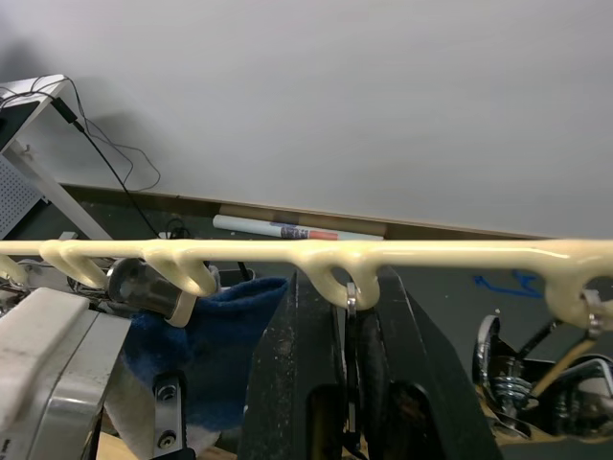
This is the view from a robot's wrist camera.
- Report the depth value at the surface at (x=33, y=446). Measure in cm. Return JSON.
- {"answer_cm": 8.1}
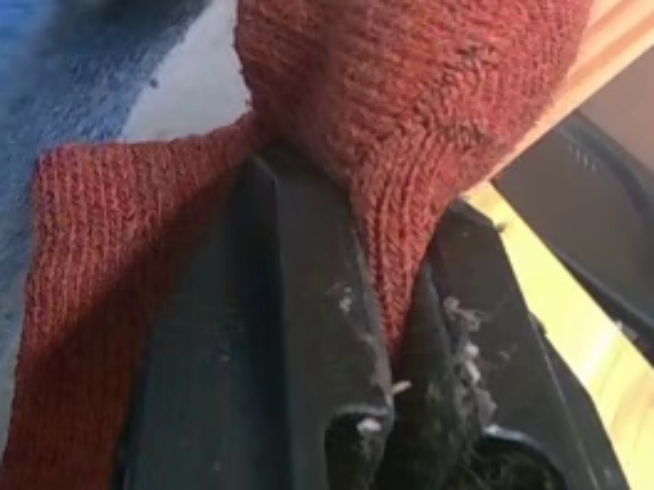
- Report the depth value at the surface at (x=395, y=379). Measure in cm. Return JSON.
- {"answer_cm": 7.3}
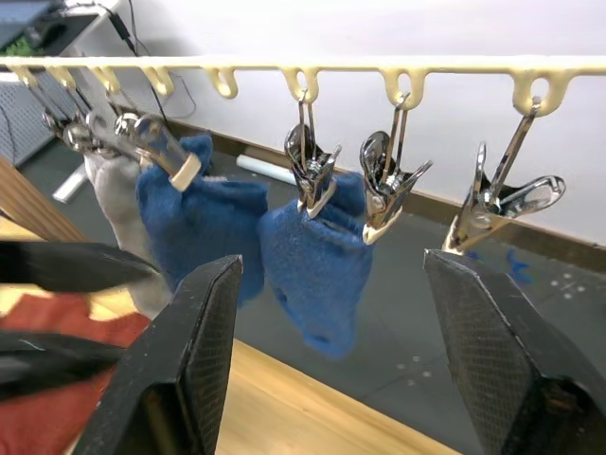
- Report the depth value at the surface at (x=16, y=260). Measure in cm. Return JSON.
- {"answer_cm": 16.3}
